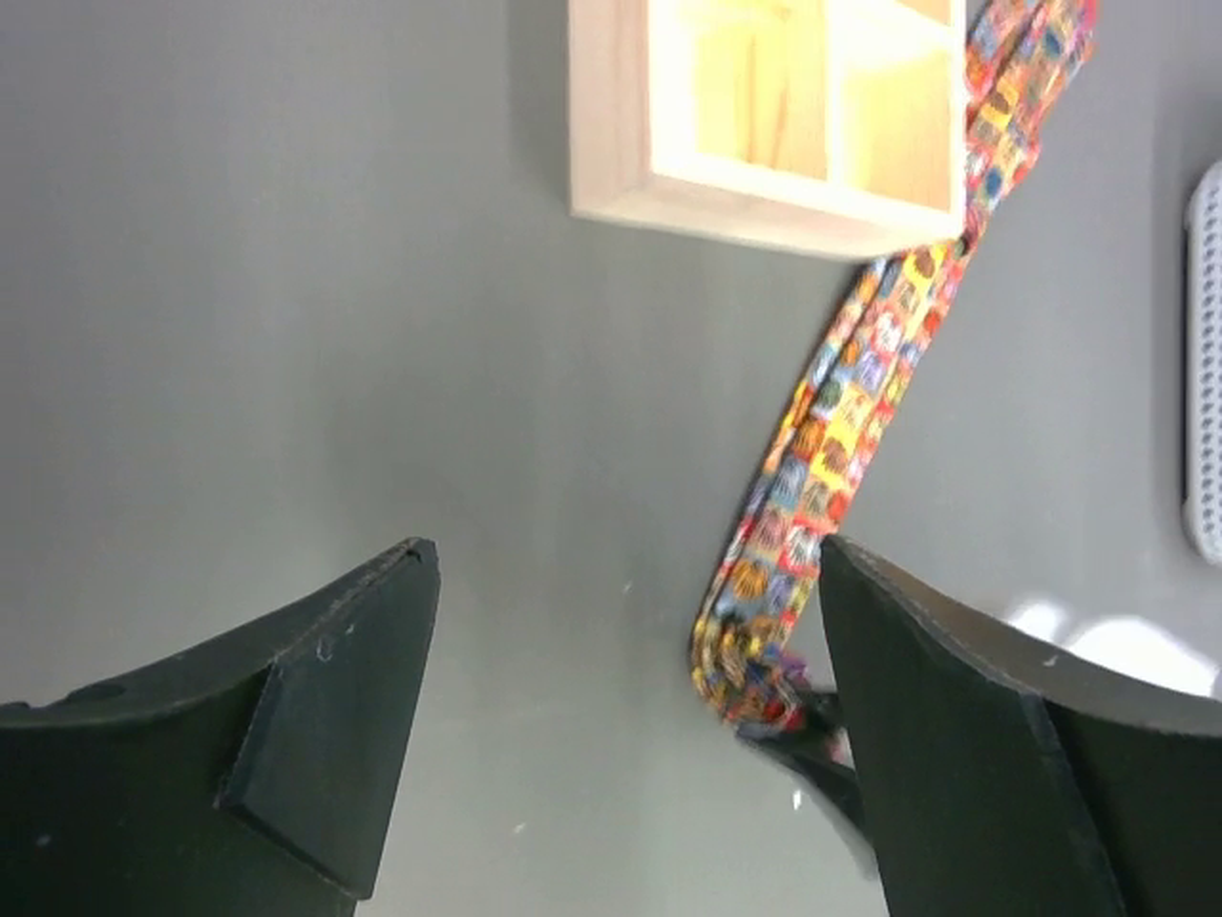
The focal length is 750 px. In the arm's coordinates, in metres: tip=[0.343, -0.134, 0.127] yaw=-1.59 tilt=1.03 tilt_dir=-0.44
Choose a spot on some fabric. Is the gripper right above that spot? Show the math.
Fabric: pixel (1028, 46)
Where the gripper would land: (433, 527)
Error right in the image: about 0.338 m
Error up in the image: about 0.261 m
Image right, in the arm's axes = (cos(yaw), sin(yaw)) = (cos(-1.59), sin(-1.59)) = (-0.019, -1.000)
Image up, in the arm's axes = (-sin(yaw), cos(yaw)) = (1.000, -0.019)
Move = error right * image right + error up * image up = 0.338 * (-0.019, -1.000) + 0.261 * (1.000, -0.019) = (0.255, -0.343) m
Goal = tip + move = (0.343, -0.134) + (0.255, -0.343) = (0.598, -0.477) m
Distance to move = sqrt(0.255^2 + (-0.343)^2) = 0.427 m
Lined up (within 0.02 m)? 0.427 >= 0.02, so no
